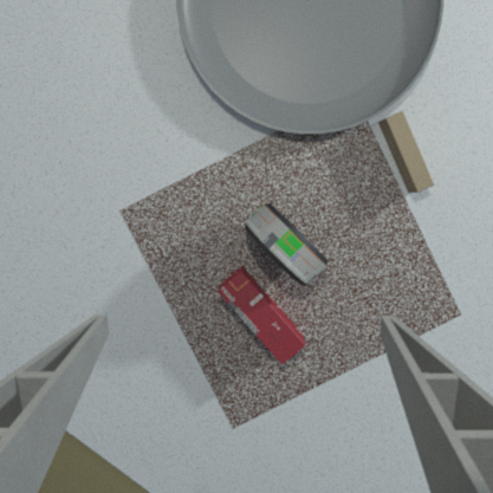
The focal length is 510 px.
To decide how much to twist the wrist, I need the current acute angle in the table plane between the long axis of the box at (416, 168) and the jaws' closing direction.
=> about 66°
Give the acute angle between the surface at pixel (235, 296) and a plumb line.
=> about 90°
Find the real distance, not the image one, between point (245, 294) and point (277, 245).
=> about 0.074 m
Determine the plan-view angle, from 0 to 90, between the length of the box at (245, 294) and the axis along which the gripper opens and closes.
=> about 49°
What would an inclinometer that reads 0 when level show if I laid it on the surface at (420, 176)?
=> about 1°
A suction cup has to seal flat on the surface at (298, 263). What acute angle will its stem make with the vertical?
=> about 22°
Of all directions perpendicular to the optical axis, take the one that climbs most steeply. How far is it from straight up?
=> about 83°
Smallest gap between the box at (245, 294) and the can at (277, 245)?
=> about 0.032 m
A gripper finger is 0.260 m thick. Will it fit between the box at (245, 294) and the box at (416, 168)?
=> no
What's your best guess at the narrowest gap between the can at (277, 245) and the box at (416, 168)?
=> about 0.111 m
